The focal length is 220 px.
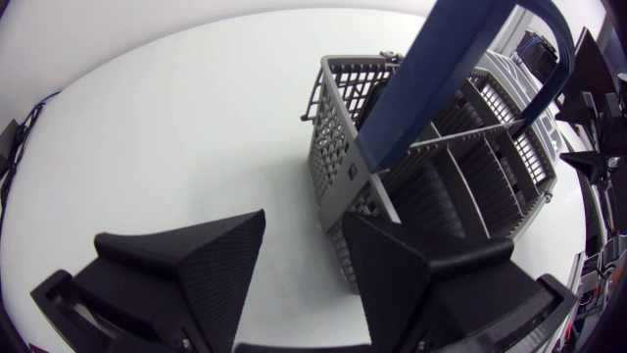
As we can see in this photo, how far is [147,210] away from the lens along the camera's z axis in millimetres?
178

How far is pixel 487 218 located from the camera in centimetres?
14.5

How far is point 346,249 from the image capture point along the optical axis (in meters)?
0.15

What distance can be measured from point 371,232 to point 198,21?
50.9 centimetres

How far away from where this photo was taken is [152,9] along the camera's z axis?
0.948 ft

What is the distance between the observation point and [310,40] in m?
0.35

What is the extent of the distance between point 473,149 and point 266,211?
0.634 ft

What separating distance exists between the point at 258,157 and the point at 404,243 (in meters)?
0.19

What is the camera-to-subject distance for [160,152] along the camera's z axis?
213 millimetres

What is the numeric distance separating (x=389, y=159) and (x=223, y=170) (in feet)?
0.56

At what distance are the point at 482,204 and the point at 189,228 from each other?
217 mm

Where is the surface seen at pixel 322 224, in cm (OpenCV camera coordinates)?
(1.6, 5.5, 18.5)

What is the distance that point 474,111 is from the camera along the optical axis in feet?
0.53

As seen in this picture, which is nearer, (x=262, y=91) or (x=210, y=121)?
(x=210, y=121)

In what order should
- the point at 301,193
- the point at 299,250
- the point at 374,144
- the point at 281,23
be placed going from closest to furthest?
the point at 374,144 → the point at 299,250 → the point at 301,193 → the point at 281,23

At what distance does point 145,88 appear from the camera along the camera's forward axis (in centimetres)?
26.3

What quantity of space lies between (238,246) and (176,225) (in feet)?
0.46

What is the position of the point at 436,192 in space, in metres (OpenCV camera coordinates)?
(0.094, 0.023, 0.137)

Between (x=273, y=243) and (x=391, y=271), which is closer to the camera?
(x=391, y=271)

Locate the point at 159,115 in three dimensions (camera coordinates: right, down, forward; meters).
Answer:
(-0.187, -0.058, 0.239)

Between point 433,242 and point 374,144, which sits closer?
point 433,242

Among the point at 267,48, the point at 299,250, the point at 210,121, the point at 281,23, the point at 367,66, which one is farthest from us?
the point at 281,23

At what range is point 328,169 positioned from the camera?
6.07 inches
